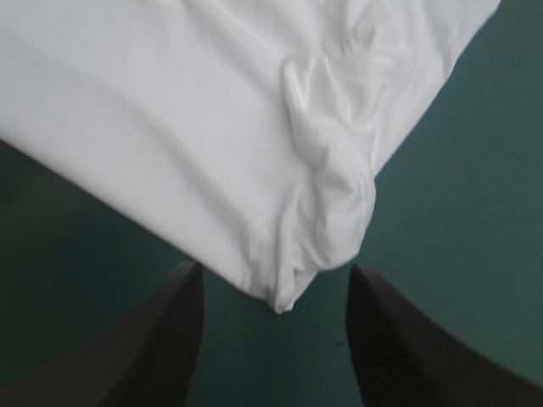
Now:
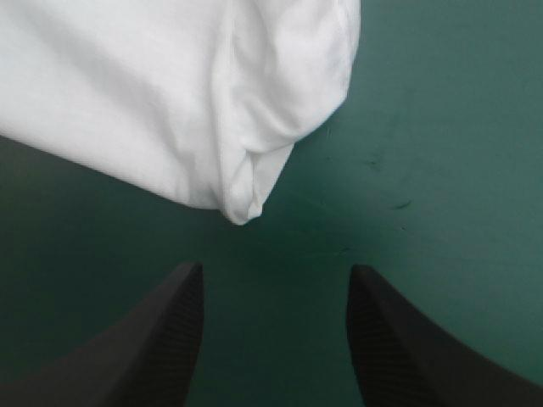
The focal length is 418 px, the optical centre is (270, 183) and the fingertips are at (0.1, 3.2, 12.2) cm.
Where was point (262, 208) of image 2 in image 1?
[293, 306]
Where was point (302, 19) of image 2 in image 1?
[343, 209]
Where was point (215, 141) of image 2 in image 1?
[276, 259]
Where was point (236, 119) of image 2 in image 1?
[292, 249]
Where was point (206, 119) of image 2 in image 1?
[273, 244]
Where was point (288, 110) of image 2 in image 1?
[326, 254]
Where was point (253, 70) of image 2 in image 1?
[307, 224]
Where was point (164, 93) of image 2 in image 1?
[249, 223]
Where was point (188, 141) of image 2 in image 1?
[258, 254]
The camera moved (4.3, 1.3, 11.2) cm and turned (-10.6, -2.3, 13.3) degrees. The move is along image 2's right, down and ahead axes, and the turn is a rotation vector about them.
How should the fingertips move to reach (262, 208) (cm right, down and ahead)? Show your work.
Match in image 1: (293, 306)
Lens distortion: small
With the camera's turn undone = (293, 306) rotated by (10.6, 2.3, -13.3) degrees = (327, 216)
Disparity in x = 327 - 262 = 65 px
Pixels from centre = 327 - 270 = 57 px
Depth = (focal length · move right - pixels from centre · move ahead) / disparity = (418 · 4.3 - 57 · 11.2) / 65 = (1797.4 - 638.4) / 65 = 1159 / 65 = 17.8 cm
Right of the camera = (x - centre x) · depth / focal length = (262 - 270) · 17.8 / 418 = -0.3 cm
Down from the camera = (y - centre y) · depth / focal length = (208 - 183) · 17.8 / 418 = 1.1 cm
From the fingertips = (right, down, depth) - fingertips = (-0.3, 1.1, 17.8) - (0.1, 3.2, 12.2) = (-0.4, -2.1, 5.6) cm
Is that point where the fingertips would close? no
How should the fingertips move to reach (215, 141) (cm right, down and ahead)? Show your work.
Match in image 1: (276, 259)
Lens distortion: small
With the camera's turn undone = (276, 259) rotated by (10.6, 2.3, -13.3) degrees = (301, 176)
Disparity in x = 301 - 215 = 86 px
Pixels from centre = 301 - 270 = 31 px
Depth = (focal length · move right - pixels from centre · move ahead) / disparity = (418 · 4.3 - 31 · 11.2) / 86 = (1797.4 - 347.2) / 86 = 1450.2 / 86 = 16.9 cm
Right of the camera = (x - centre x) · depth / focal length = (215 - 270) · 16.9 / 418 = -2.2 cm
Down from the camera = (y - centre y) · depth / focal length = (141 - 183) · 16.9 / 418 = -1.7 cm
From the fingertips = (right, down, depth) - fingertips = (-2.2, -1.7, 16.9) - (0.1, 3.2, 12.2) = (-2.3, -4.9, 4.7) cm
Is that point where the fingertips would close? no
